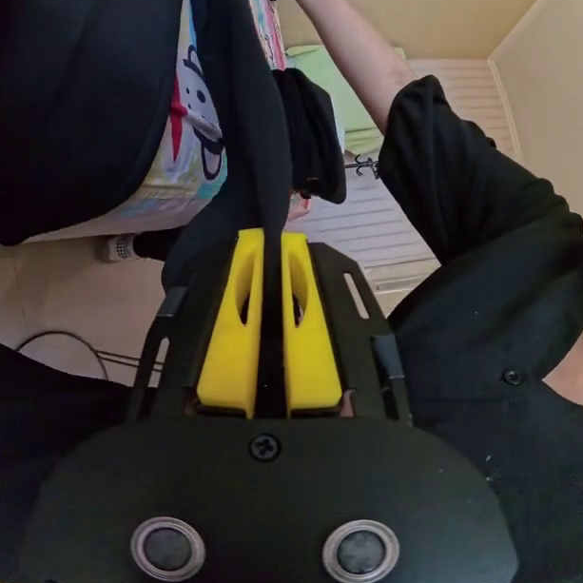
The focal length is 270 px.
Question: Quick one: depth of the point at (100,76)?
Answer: Approximately 0.131 m.

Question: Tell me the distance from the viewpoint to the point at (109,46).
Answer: Approximately 0.122 m.

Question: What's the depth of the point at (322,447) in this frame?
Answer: Approximately 0.054 m.

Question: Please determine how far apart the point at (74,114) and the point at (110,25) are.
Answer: Approximately 0.086 m.

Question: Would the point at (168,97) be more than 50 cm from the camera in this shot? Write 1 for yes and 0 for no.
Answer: 0

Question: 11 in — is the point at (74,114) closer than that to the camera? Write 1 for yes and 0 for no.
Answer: 1

